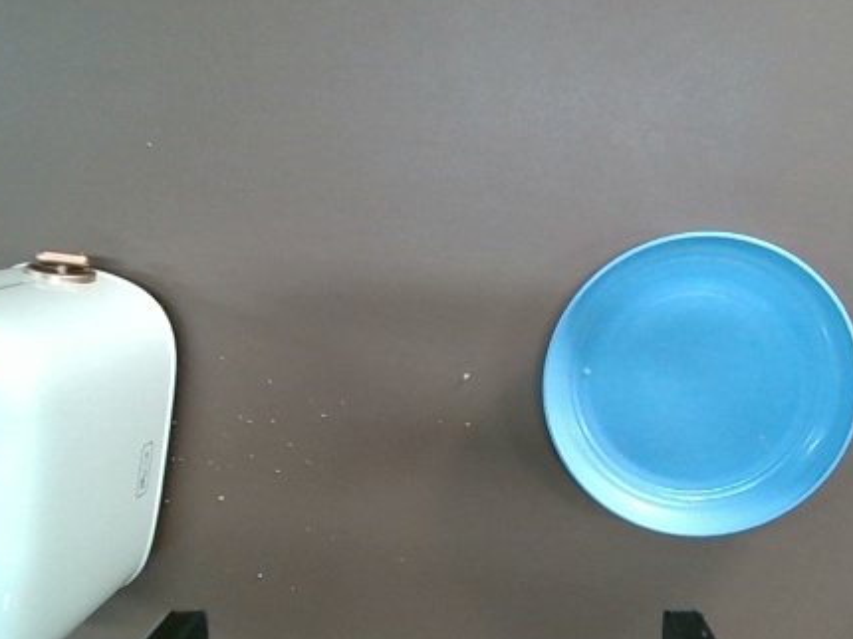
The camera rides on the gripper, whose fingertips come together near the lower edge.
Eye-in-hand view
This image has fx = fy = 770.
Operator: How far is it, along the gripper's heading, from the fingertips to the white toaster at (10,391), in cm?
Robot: roughly 21.0 cm
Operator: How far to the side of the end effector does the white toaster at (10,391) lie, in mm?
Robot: left 222 mm
